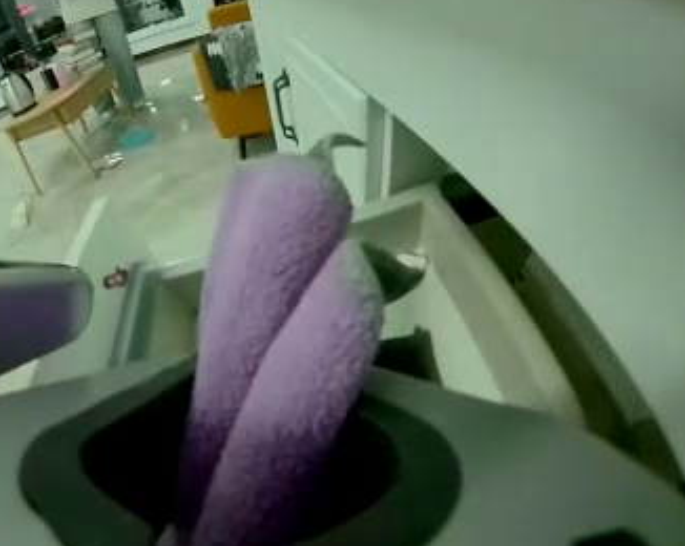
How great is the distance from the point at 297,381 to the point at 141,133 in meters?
2.037

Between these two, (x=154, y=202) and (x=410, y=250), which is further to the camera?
(x=154, y=202)

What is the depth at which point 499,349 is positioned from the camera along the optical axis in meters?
0.194

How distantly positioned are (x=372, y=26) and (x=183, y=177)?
1305mm

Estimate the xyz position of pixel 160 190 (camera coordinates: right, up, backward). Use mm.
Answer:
(-759, 331, -1161)

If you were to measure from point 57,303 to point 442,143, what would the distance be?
15.3cm

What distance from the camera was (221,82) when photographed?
0.902 metres

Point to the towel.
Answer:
(274, 347)

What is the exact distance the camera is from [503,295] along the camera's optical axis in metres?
0.180

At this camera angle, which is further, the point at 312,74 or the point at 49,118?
the point at 49,118

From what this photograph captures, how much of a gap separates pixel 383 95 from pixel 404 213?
0.302 ft

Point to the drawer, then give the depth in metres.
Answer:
(478, 297), 0.200 metres

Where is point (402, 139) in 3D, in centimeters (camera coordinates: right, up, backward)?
(4.4, 8.8, -20.9)

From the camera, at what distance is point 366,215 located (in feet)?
0.748

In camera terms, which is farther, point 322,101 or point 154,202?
point 154,202

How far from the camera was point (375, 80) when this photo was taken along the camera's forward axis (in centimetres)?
16.3

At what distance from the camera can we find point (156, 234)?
1001mm

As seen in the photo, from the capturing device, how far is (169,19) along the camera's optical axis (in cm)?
276.3

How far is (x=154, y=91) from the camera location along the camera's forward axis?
1.993m
